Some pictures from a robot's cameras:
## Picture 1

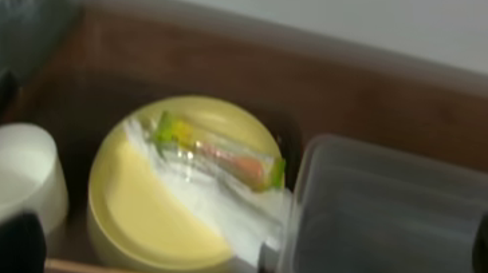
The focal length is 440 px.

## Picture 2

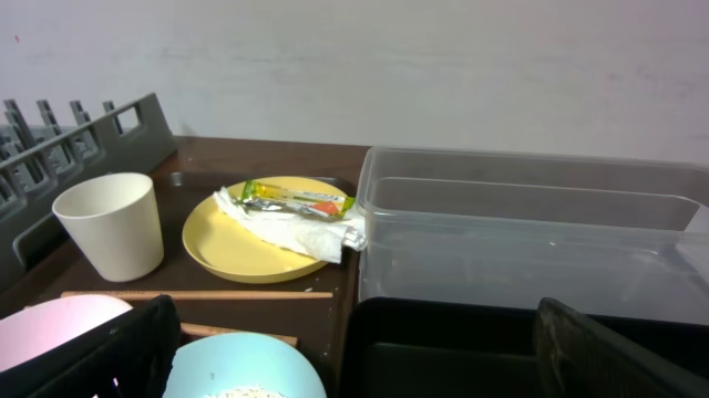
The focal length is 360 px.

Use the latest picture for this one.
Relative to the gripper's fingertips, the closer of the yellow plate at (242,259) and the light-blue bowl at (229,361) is the light-blue bowl.
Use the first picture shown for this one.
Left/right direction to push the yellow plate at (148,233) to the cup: left.
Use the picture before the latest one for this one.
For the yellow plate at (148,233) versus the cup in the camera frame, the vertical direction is down.
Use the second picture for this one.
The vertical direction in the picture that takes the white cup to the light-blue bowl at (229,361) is down.
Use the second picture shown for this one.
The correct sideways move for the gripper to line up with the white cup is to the left.
